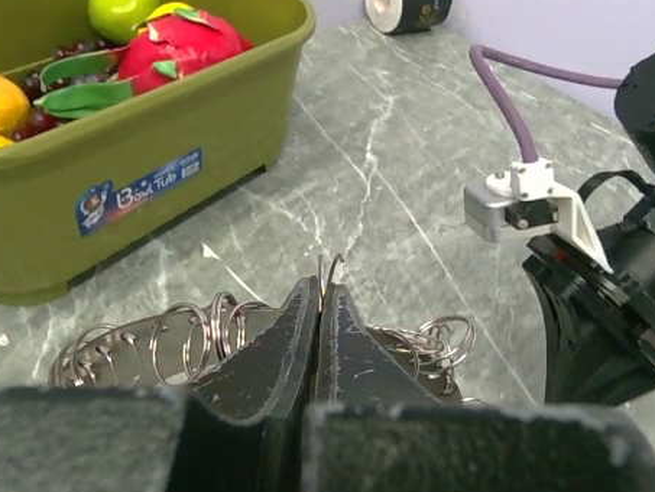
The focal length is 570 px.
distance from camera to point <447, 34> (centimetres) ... 91.8
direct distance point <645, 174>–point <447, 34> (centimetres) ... 39.5
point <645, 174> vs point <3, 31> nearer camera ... point <3, 31>
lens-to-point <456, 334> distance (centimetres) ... 49.6
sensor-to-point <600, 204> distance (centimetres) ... 64.9
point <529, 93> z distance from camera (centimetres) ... 81.5
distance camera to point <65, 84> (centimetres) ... 50.9
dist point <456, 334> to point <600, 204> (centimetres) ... 28.7
